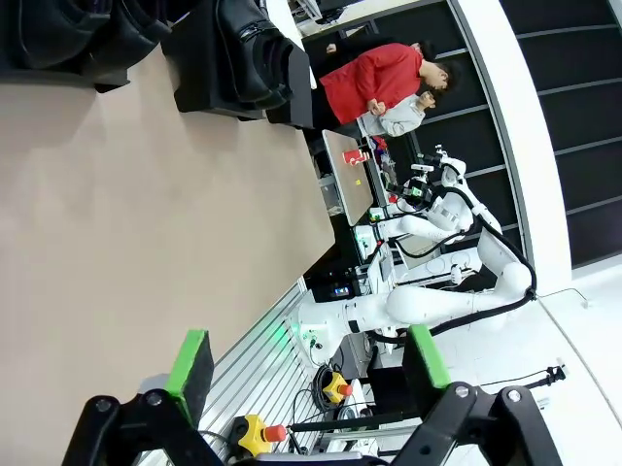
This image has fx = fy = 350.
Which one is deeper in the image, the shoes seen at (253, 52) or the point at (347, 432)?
point at (347, 432)

